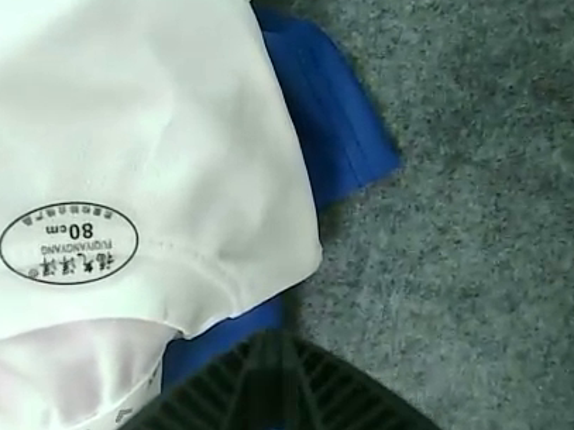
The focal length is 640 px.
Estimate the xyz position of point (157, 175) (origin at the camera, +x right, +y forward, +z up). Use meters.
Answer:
(-0.033, 0.167, 0.010)

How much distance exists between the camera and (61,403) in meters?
0.17

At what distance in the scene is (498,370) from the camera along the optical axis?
0.787 ft

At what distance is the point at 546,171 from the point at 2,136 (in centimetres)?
17.8

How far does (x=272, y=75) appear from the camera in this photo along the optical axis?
0.18 meters

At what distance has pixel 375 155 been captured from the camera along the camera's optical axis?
22.6cm

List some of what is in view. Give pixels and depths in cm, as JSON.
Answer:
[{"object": "white shirt", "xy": [79, 112], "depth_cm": 15.7}, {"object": "blue shirt", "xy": [326, 112], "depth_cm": 22.4}]

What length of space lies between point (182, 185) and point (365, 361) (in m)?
0.11

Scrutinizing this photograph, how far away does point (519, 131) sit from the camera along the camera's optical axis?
228 mm

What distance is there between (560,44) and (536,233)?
0.07 meters

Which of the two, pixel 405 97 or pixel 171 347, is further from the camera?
pixel 405 97

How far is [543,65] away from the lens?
226mm

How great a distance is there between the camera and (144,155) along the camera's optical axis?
16.5 cm

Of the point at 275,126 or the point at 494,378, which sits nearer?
the point at 275,126

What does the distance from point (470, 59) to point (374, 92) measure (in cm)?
3.6

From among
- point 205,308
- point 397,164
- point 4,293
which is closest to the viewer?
point 4,293

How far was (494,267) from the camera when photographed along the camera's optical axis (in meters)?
0.24

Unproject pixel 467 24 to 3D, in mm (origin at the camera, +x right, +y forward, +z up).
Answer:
(64, 226, 67)
